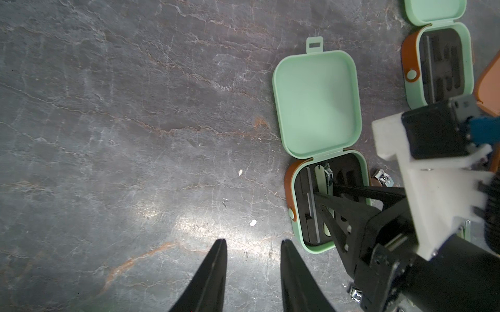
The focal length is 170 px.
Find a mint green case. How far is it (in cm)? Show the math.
Pixel: (315, 78)
Edges: (309, 37), (324, 160)
Size in the image = √((324 − 309)² + (160 − 37)²) = 124 px
Real size ≈ 14.2 cm
Depth = focal length × real size / size in the image = 170 × 14.2 / 124 = 19.5 cm
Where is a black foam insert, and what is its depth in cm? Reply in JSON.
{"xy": [440, 44], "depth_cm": 24.9}
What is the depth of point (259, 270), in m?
0.21
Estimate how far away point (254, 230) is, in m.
0.21
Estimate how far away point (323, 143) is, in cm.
22.2
